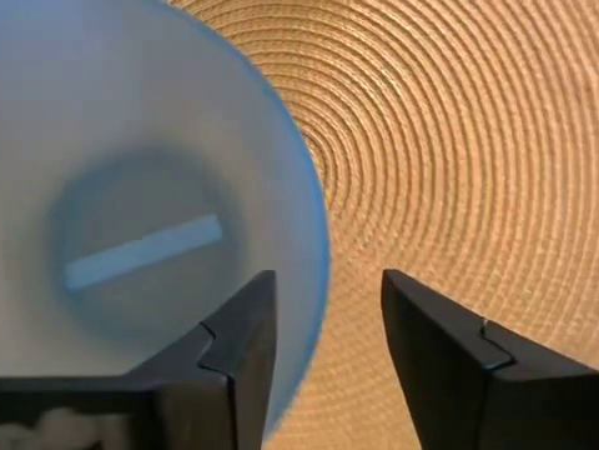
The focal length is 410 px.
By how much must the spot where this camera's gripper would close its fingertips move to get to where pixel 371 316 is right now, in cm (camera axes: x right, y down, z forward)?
(2.1, 2.3, 7.3)

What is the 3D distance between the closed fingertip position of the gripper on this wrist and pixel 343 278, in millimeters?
75

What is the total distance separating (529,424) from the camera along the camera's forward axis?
0.05 meters

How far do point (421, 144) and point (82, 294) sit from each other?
16.8 centimetres

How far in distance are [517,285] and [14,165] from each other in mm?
220

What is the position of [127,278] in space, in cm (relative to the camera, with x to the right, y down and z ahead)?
(-7.8, 2.4, 18.5)

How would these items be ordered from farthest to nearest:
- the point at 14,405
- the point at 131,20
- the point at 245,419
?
the point at 131,20
the point at 245,419
the point at 14,405

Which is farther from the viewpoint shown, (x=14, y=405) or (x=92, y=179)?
(x=92, y=179)

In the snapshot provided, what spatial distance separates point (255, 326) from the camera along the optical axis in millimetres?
74

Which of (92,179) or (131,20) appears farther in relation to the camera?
(92,179)

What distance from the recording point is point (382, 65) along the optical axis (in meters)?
0.18

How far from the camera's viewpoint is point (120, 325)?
0.18 m

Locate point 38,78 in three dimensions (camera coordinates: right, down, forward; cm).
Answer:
(-9.6, -5.4, 14.8)

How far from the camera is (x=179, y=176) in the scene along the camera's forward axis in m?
0.18

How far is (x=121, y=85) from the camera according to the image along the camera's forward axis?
15.8cm

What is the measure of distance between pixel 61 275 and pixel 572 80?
24.5 cm

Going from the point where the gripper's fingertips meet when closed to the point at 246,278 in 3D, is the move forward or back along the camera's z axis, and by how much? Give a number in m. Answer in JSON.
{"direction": "forward", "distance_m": 0.075}

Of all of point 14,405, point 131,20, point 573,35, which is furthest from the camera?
point 573,35

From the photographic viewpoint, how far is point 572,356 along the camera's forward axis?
175mm

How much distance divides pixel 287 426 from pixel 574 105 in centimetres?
19.2

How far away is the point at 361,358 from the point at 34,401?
16.3 centimetres

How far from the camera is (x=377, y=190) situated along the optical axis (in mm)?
183

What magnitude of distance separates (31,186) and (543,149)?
0.22 metres

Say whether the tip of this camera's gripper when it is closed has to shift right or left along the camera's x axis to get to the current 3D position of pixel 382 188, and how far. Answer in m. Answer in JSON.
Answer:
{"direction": "right", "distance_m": 0.026}

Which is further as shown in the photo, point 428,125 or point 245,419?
point 428,125

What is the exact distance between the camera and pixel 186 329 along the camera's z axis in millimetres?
183

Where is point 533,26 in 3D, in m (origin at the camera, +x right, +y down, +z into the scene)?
(0.104, -0.088, 0.179)
